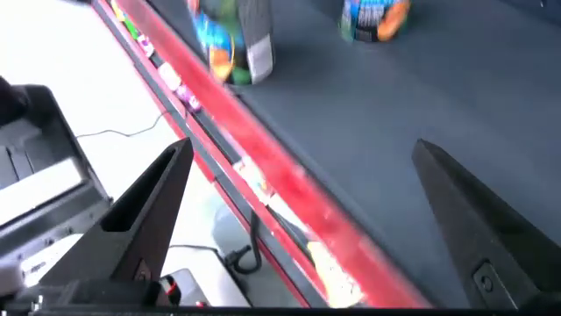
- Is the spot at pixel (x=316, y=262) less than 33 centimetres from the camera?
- No.
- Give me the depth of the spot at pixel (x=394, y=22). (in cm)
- 26.5 centimetres from the camera.
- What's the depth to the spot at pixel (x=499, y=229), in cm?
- The camera is 7.8 centimetres from the spot at pixel (x=499, y=229).
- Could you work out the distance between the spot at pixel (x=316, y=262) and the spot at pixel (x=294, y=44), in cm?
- 42.7 centimetres or so.
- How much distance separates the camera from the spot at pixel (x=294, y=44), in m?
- It's 0.294 metres away.
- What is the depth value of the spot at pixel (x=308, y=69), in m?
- Somewhere near 0.275 metres.
